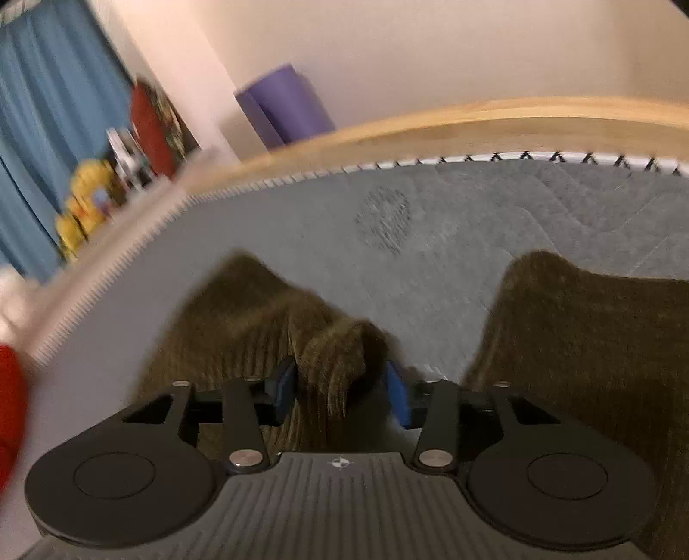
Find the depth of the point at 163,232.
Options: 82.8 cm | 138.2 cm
82.8 cm
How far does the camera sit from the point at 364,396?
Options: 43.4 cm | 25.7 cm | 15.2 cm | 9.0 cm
15.2 cm
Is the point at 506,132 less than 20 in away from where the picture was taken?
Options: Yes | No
Yes
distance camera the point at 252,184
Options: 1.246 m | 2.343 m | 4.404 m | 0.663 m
0.663 m
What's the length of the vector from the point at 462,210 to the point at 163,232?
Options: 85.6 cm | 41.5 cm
85.6 cm
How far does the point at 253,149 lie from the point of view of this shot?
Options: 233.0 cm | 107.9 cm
107.9 cm
